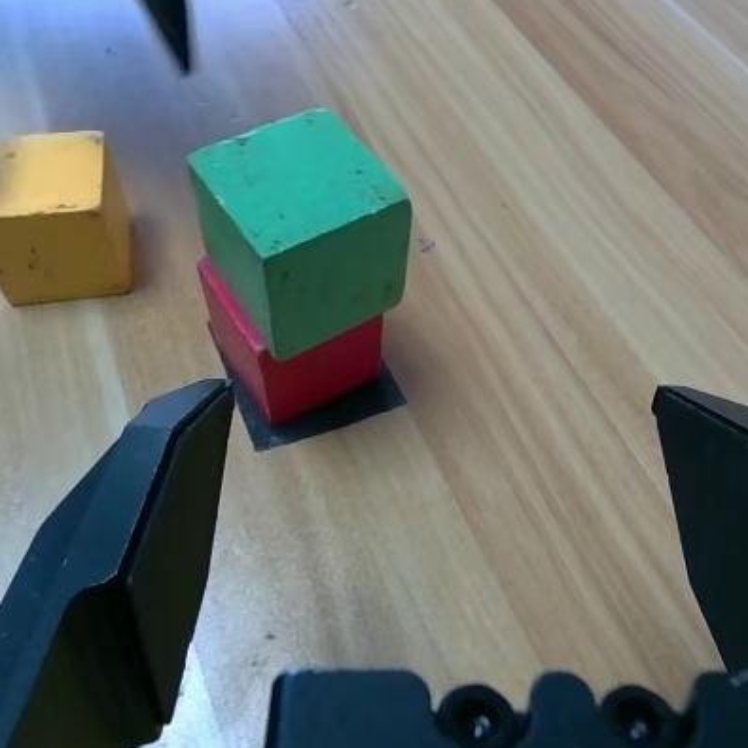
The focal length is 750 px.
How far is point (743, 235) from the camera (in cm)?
28.5
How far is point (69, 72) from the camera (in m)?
0.332
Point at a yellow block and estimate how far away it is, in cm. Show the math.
Pixel: (48, 220)
Endpoints: (38, 134), (57, 300)
Size in pixels = sqrt((57 - 38)^2 + (300 - 134)^2) = 167 px
True size: about 5.5 cm
Depth = focal length * true size / size in pixels = 750 * 5.5 / 167 = 24.7 cm
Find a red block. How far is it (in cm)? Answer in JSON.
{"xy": [288, 387], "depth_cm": 22.1}
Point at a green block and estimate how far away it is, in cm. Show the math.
Pixel: (305, 213)
Endpoints: (259, 128), (357, 323)
Size in pixels = sqrt((357 - 259)^2 + (323 - 128)^2) = 218 px
True size: about 5.7 cm
Depth = focal length * true size / size in pixels = 750 * 5.7 / 218 = 19.6 cm
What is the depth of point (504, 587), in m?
0.203
